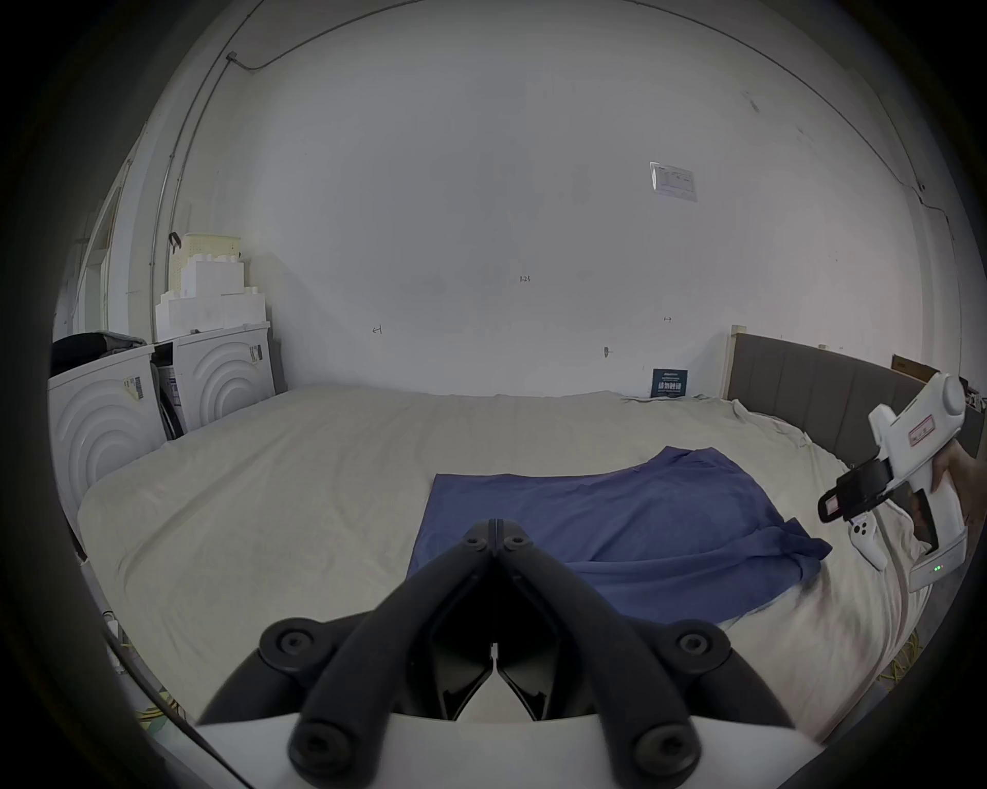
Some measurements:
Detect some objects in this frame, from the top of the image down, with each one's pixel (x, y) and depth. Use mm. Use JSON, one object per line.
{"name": "dark blue sign", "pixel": [670, 383], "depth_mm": 1125}
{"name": "blue cloth", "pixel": [676, 534], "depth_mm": 362}

